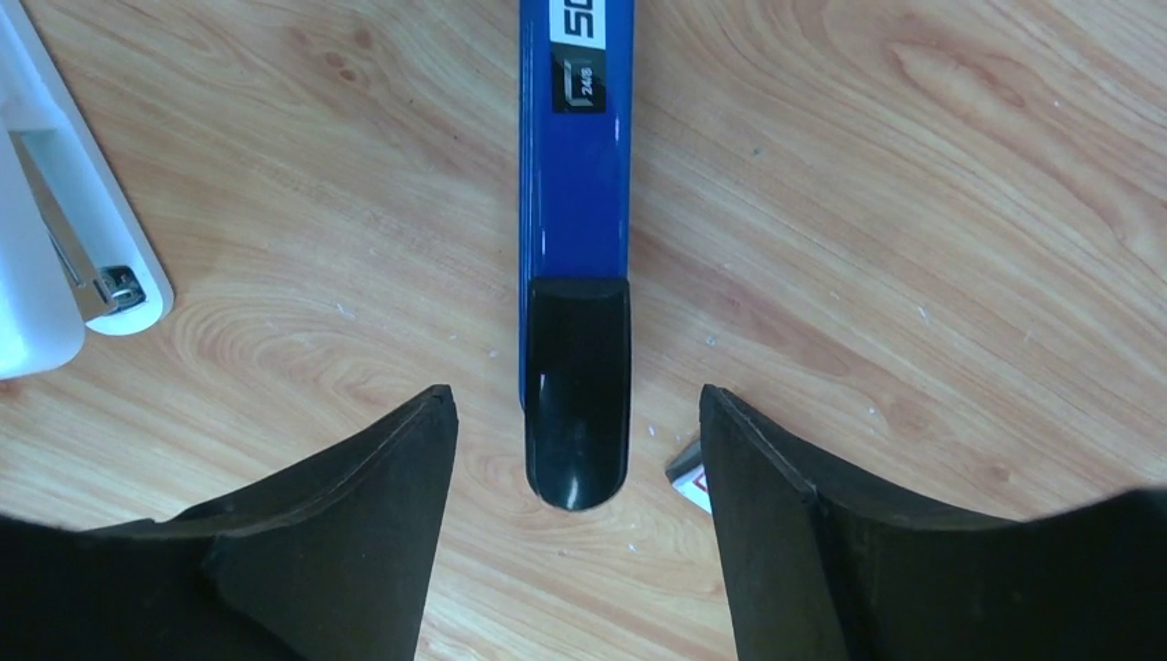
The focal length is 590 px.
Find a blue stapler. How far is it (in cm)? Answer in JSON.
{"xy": [575, 165], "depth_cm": 14.2}
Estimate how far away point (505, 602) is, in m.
0.247
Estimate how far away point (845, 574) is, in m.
0.066
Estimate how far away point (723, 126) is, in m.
0.182
